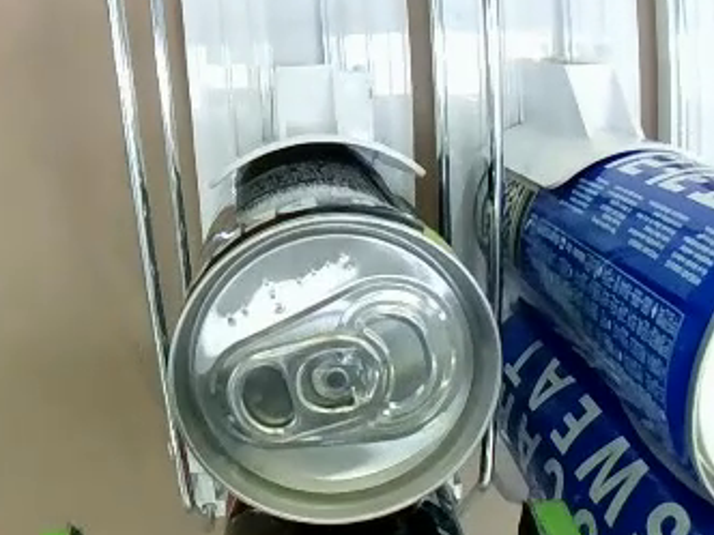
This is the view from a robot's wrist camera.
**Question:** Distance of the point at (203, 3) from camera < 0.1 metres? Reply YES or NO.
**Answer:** NO

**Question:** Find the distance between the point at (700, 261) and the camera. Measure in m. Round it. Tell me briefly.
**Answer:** Roughly 0.12 metres from the viewpoint.

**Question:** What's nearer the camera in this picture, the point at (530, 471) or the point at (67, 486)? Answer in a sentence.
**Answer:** The point at (530, 471) is in front.

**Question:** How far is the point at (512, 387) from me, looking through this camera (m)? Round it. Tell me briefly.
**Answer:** Depth: 0.21 metres.

